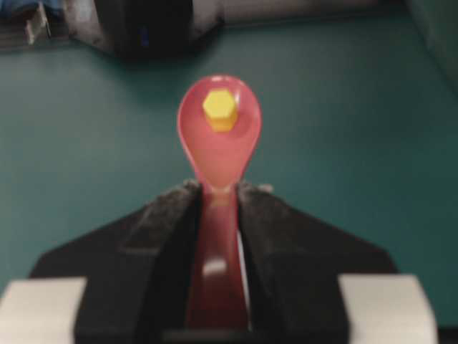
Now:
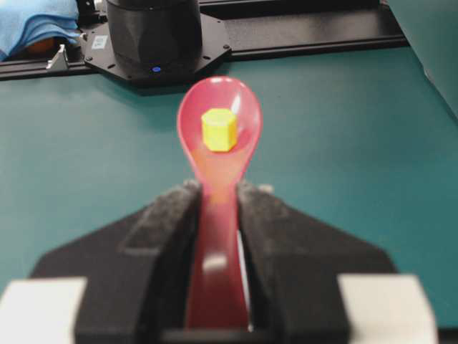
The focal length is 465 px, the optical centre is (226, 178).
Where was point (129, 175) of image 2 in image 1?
[119, 157]
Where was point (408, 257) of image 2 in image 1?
[413, 240]
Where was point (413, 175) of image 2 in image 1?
[417, 153]
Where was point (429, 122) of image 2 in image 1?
[432, 96]
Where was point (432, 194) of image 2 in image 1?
[436, 172]
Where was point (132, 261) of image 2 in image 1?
on the gripper
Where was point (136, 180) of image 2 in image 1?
[127, 163]
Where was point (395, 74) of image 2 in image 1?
[396, 44]
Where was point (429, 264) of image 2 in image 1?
[434, 247]
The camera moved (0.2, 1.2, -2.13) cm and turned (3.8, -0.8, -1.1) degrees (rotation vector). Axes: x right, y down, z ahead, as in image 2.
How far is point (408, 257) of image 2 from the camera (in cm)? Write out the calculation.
Match in image 1: (413, 240)
Lens distortion: small
Without the rotation = (413, 240) rotated by (-3.8, 0.8, 1.1) degrees = (421, 276)
Shift in y = 276 - 257 = 19 px
Pixels from centre = 276 - 178 = 98 px
Depth = (focal length * move down - pixels from centre * move ahead) / shift = (465 * 1.2 - 98 * (-2.13)) / 19 = (558 - (-208.74)) / 19 = 766.74 / 19 = 40.4 cm
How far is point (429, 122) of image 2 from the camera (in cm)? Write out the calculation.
Match in image 1: (432, 96)
Lens distortion: small
Without the rotation = (432, 96) rotated by (-3.8, 0.8, 1.1) degrees = (439, 131)
Shift in x = 439 - 429 = 10 px
Pixels from centre = 439 - 226 = 213 px
Depth = (focal length * move right - pixels from centre * move ahead) / shift = (465 * 0.2 - 213 * (-2.13)) / 10 = (93 - (-453.69)) / 10 = 546.69 / 10 = 54.7 cm
